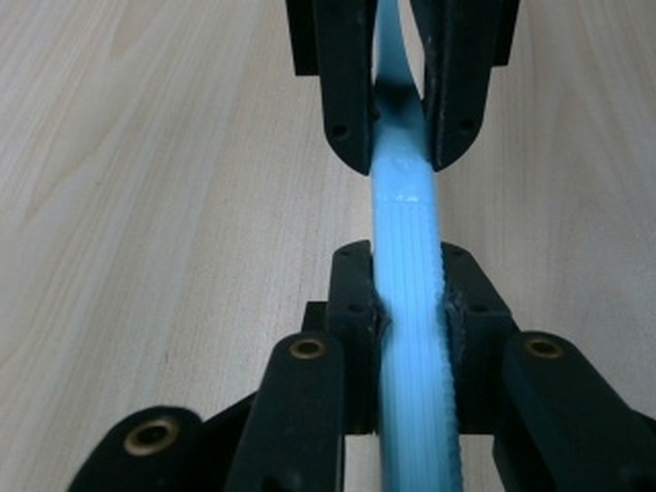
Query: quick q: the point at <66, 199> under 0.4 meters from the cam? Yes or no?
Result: Yes
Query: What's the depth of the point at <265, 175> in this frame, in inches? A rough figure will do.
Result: 6 inches
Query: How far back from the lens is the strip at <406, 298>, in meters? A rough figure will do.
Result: 0.08 meters
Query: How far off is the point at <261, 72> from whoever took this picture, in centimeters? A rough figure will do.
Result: 19 centimeters
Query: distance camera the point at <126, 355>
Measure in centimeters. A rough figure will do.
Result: 14 centimeters
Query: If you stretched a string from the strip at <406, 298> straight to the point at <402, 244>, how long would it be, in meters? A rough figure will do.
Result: 0.01 meters
